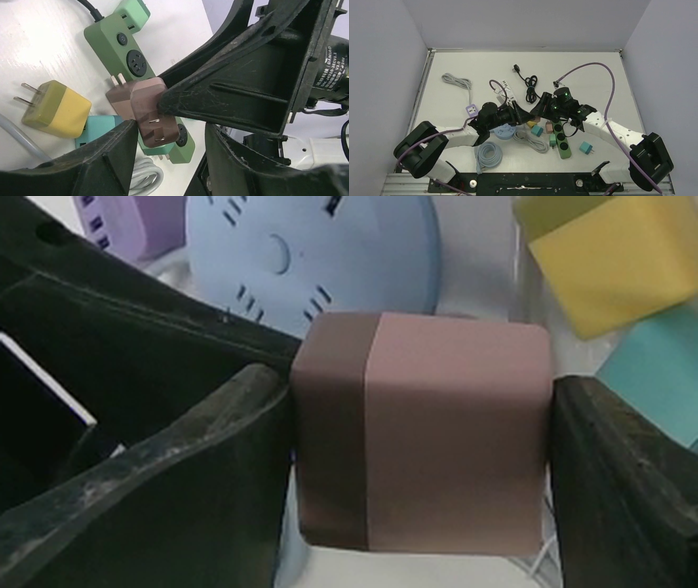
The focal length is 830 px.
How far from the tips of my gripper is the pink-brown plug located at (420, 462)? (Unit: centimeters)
About 1.5 cm.
